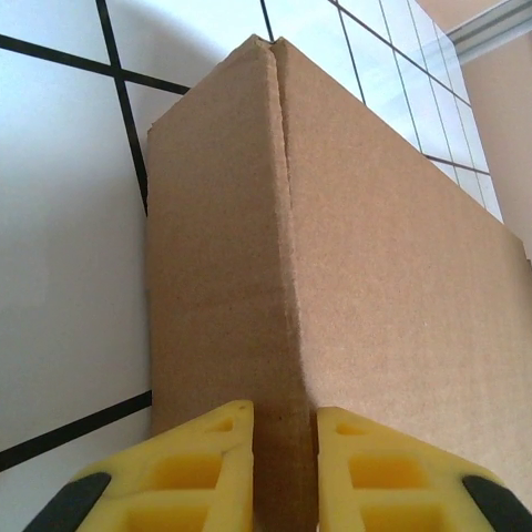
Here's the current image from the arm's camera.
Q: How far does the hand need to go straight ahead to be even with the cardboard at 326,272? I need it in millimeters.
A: 24 mm
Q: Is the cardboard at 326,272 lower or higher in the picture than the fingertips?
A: higher
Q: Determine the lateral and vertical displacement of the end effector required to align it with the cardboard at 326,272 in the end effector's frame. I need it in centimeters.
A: 1.0 cm to the right, 2.5 cm up
